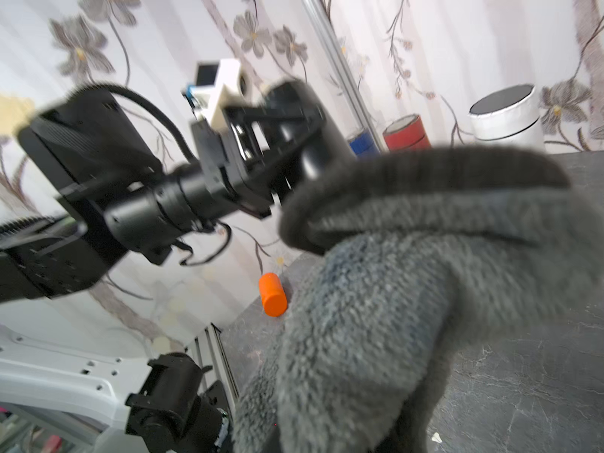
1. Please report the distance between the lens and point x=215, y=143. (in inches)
~7.8 in.
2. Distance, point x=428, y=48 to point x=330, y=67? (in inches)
~11.9 in.
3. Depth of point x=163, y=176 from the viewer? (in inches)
~9.3 in.
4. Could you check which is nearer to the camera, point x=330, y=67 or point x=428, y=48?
Point x=428, y=48.
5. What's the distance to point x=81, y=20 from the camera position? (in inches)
~21.8 in.
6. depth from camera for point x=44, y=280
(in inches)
~10.1 in.
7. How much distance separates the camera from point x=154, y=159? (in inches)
~9.7 in.
